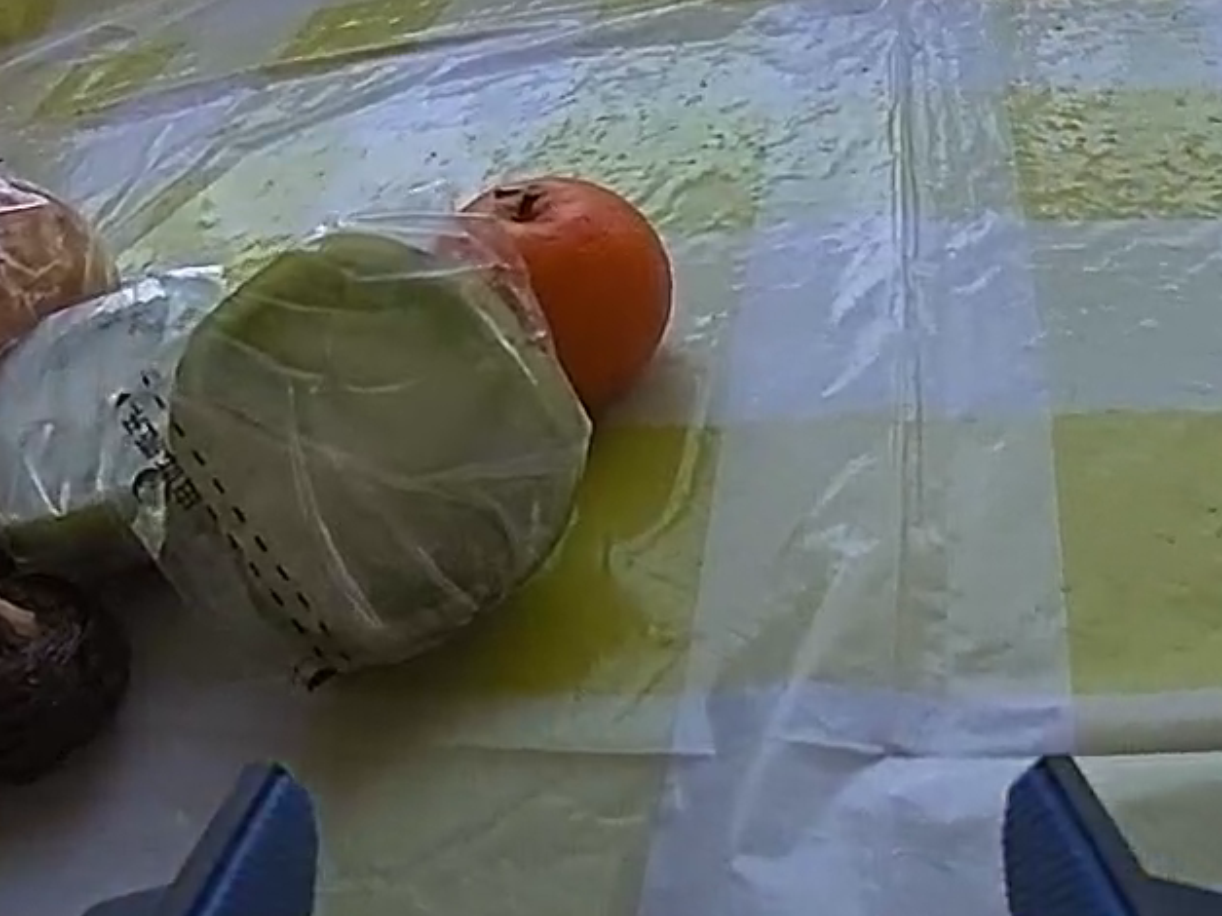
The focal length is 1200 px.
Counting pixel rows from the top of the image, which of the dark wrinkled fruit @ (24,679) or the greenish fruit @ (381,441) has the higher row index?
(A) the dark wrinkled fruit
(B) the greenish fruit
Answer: (A)
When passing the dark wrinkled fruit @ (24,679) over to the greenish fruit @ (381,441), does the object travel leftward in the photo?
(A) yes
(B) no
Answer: (B)
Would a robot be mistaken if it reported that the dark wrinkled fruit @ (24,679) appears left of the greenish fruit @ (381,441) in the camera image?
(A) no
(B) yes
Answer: (A)
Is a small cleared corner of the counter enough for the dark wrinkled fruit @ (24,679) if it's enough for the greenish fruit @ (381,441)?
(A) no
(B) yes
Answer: (B)
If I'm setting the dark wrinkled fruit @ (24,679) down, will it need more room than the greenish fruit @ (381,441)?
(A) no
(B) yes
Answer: (A)
